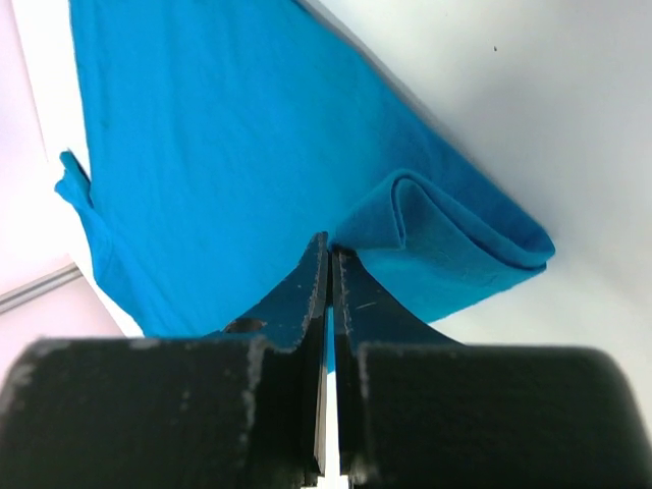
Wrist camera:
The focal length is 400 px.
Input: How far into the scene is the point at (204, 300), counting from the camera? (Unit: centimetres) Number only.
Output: 41.1
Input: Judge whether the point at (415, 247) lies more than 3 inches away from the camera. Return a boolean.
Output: true
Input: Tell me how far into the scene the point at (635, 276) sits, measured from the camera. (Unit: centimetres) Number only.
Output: 12.5
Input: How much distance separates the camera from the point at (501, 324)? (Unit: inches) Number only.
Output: 6.5
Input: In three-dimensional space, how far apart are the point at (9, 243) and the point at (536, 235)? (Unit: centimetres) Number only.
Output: 82.7
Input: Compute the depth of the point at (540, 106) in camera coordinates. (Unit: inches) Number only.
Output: 5.0
